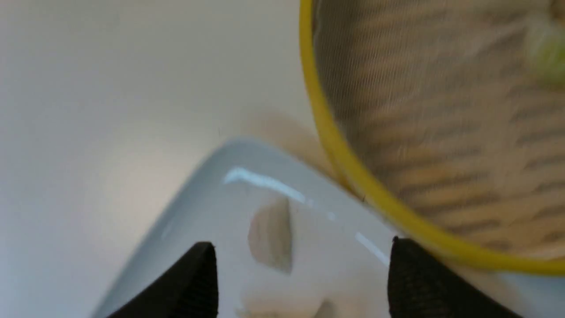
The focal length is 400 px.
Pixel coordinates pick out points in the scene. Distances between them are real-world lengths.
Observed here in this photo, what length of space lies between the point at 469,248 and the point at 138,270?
0.739 ft

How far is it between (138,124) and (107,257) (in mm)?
104

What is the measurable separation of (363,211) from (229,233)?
9.9 cm

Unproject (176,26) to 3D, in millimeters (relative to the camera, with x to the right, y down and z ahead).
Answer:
(-93, -113, 326)

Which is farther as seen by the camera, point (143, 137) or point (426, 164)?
point (143, 137)

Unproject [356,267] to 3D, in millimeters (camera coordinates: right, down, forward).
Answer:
(46, 70, 278)

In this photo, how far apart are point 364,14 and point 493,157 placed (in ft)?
0.421

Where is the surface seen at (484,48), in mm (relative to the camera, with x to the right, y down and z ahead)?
(126, -77, 263)

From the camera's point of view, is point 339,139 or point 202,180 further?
point 202,180

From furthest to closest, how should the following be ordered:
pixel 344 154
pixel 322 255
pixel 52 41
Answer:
pixel 52 41, pixel 322 255, pixel 344 154

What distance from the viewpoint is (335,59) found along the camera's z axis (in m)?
0.274

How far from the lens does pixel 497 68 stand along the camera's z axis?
0.855 ft

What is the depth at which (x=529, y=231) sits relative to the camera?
9.15 inches

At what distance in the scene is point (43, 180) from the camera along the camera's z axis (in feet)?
1.052

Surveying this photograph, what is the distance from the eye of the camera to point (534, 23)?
0.247 meters

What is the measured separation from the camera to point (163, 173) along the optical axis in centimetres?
30.9

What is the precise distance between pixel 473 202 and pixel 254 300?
0.524ft

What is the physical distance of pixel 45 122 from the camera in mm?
328

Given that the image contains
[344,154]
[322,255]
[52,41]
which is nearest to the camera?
[344,154]

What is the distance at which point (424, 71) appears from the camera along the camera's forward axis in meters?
0.268

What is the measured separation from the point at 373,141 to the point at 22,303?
11.42 inches

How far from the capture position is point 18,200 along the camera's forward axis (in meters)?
0.321

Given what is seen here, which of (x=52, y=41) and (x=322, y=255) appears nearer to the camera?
(x=322, y=255)
